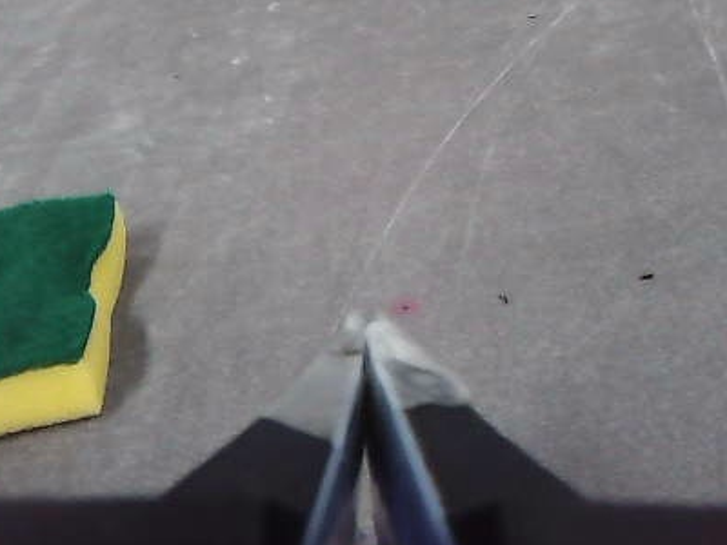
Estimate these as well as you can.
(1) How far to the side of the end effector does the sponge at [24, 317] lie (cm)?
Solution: Left 12.0 centimeters.
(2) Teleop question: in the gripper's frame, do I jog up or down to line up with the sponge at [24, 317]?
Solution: Down.
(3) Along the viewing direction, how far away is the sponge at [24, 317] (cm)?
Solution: About 29.1 centimeters.
